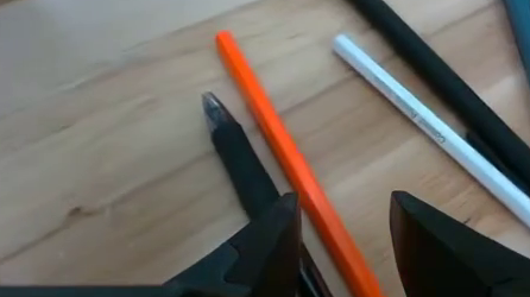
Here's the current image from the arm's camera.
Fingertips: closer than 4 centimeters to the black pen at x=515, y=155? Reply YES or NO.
NO.
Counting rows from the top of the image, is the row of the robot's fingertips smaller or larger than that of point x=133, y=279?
Smaller.
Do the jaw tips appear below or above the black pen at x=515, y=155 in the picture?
Below.
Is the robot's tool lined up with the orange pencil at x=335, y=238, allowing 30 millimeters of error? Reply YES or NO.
YES.
